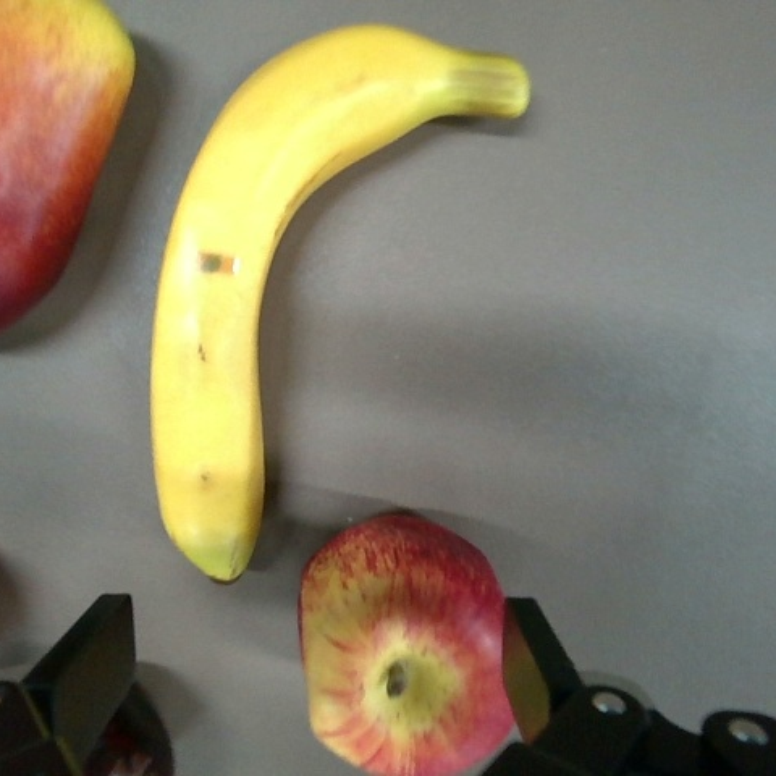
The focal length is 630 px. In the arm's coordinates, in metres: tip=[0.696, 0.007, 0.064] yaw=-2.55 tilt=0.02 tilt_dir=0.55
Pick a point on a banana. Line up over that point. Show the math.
Banana: at (350, 88)
Where the gripper would land: (322, 608)
Error right in the image ≈ 0.011 m
Error up in the image ≈ 0.148 m
Image right, in the arm's axes = (cos(yaw), sin(yaw)) = (cos(-2.55), sin(-2.55)) = (-0.830, -0.558)
Image up, in the arm's axes = (-sin(yaw), cos(yaw)) = (0.558, -0.830)
Move = error right · image right + error up · image up = 0.011 · (-0.830, -0.558) + 0.148 · (0.558, -0.830) = (0.073, -0.129) m
Goal = tip + move = (0.696, 0.007) + (0.073, -0.129) = (0.769, -0.122) m
Distance to move = √(0.073² + (-0.129)²) = 0.148 m
Lined up already (within 0.02 m)? 0.148 ≥ 0.02, so no
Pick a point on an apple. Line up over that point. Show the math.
Apple: at (401, 598)
Where the gripper would land: (322, 608)
Error right in the image ≈ 0.022 m
Error up in the image ≈ 0.004 m
Image right, in the arm's axes = (cos(yaw), sin(yaw)) = (cos(-2.55), sin(-2.55)) = (-0.830, -0.558)
Image up, in the arm's axes = (-sin(yaw), cos(yaw)) = (0.558, -0.830)
Move = error right · image right + error up · image up = 0.022 · (-0.830, -0.558) + 0.004 · (0.558, -0.830) = (-0.016, -0.016) m
Goal = tip + move = (0.696, 0.007) + (-0.016, -0.016) = (0.680, -0.009) m
Distance to move = √((-0.016)² + (-0.016)²) = 0.023 m
Lined up already (within 0.02 m)? 0.023 ≥ 0.02, so no
